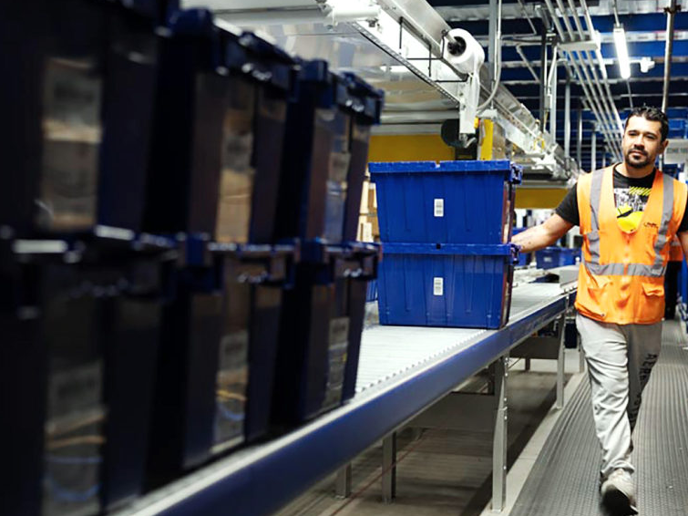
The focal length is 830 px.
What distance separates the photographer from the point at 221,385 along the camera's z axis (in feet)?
4.45

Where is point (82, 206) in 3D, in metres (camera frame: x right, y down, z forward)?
(-0.32, -0.06, 1.00)

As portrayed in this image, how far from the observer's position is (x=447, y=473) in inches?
196

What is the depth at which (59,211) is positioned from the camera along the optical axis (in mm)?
959

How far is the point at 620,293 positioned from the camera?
375 centimetres

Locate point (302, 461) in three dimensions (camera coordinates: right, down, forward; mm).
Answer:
(-78, 387, 1575)

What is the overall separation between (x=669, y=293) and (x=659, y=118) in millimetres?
9775

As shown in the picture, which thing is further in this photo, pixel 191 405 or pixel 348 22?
pixel 348 22

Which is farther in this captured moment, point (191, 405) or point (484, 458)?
point (484, 458)

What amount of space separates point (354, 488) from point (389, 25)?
2.48 m

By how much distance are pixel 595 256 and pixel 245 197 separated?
108 inches

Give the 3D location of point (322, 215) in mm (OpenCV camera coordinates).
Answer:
(-43, -84, 1639)

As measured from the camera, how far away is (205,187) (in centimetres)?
122

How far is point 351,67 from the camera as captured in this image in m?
5.17

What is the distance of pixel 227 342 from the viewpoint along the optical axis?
53.7 inches

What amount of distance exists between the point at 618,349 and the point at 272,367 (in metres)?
2.64

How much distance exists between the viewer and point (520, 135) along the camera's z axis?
829 centimetres

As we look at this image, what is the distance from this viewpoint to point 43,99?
917mm

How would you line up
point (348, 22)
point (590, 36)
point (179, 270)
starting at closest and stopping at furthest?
point (179, 270) < point (348, 22) < point (590, 36)

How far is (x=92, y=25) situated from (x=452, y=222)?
9.45 ft

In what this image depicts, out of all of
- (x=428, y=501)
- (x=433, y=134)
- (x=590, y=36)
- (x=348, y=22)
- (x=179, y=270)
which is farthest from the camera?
(x=590, y=36)

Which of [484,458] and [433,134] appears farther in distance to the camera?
[433,134]

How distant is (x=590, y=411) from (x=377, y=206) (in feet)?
10.7
